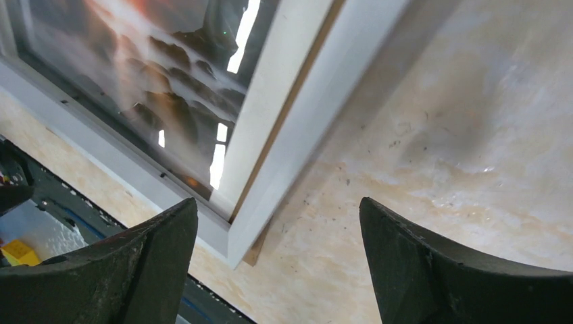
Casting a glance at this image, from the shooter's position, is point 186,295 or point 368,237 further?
point 186,295

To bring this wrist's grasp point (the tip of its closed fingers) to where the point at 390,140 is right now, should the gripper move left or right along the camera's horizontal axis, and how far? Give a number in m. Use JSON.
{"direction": "right", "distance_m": 0.063}

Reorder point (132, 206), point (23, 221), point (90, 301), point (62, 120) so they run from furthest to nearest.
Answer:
point (23, 221) > point (132, 206) > point (62, 120) > point (90, 301)

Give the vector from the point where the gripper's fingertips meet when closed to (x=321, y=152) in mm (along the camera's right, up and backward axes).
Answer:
(27, 28, -44)

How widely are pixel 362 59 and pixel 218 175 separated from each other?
152mm

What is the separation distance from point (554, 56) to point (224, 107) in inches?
6.99

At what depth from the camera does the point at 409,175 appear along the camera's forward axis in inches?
6.78

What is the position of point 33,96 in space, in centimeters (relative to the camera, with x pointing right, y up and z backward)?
(-25.3, 6.8, -28.8)

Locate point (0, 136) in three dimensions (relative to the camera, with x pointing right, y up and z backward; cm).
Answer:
(-43.9, 4.3, -44.3)

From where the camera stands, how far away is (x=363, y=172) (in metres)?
0.186

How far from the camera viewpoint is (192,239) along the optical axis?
14.0 cm

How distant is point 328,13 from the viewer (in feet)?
0.480

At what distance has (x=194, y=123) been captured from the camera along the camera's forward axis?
229 millimetres

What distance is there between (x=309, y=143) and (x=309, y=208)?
62mm

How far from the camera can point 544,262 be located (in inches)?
6.37

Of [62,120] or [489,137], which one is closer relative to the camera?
[489,137]

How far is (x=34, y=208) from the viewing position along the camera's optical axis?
52.5 centimetres

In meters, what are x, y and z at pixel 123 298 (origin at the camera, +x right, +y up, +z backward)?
(-0.045, -0.037, -0.079)

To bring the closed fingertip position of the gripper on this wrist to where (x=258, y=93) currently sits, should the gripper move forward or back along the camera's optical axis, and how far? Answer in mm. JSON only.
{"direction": "forward", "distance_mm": 40}

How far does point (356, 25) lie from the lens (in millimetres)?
133

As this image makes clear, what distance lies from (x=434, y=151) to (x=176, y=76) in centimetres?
17.9

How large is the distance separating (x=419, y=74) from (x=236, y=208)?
179mm

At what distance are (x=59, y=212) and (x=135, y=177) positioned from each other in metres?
0.314

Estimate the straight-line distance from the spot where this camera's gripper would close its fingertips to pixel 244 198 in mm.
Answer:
102

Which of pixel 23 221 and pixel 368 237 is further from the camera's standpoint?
pixel 23 221

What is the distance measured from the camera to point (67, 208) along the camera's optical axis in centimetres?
45.6

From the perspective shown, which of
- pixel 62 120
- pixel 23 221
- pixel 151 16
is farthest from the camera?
pixel 23 221
